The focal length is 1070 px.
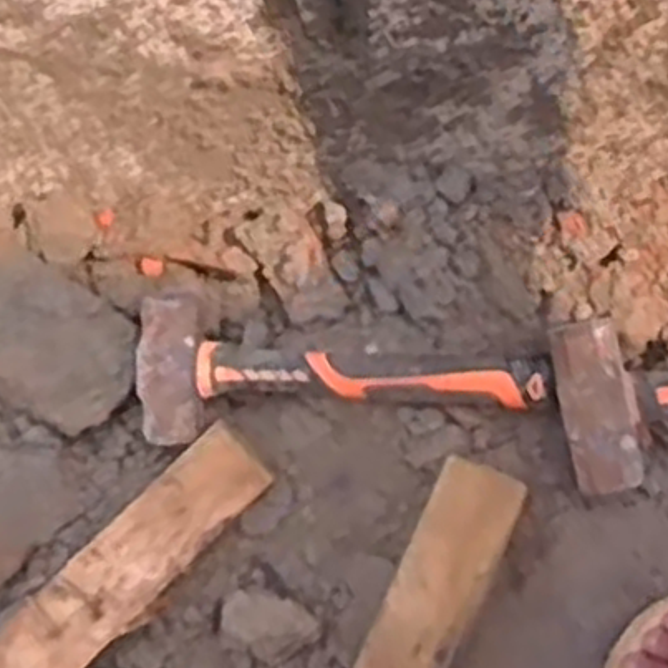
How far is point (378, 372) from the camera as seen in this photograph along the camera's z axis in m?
0.739

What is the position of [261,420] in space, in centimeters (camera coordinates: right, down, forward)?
(-5.0, 6.0, 79.5)

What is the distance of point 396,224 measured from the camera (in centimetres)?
75.0

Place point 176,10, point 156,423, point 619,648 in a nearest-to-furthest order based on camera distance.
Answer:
point 176,10 → point 619,648 → point 156,423

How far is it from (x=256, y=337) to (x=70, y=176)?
0.572 ft

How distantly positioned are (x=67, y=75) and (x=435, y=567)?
0.379 metres

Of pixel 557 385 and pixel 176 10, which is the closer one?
pixel 176 10

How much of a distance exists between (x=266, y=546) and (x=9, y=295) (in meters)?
0.246

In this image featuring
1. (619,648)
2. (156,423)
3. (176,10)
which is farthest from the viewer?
(156,423)

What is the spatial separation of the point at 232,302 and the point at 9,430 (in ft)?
0.564

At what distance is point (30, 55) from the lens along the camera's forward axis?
65.7cm

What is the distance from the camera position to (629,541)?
0.706 m

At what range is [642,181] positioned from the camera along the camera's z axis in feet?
2.356

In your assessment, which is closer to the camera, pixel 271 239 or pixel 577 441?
pixel 577 441

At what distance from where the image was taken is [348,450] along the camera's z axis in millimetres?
771

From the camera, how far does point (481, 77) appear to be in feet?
2.090

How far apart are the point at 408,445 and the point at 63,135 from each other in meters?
0.312

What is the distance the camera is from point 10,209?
0.843 meters

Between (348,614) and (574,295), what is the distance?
0.874 feet

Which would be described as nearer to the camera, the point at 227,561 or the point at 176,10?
the point at 176,10

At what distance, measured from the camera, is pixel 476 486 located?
2.297ft

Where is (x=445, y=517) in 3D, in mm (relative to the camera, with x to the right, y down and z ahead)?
(72, 117, 696)

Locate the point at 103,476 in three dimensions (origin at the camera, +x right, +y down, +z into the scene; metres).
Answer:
(-0.159, 0.099, 0.806)
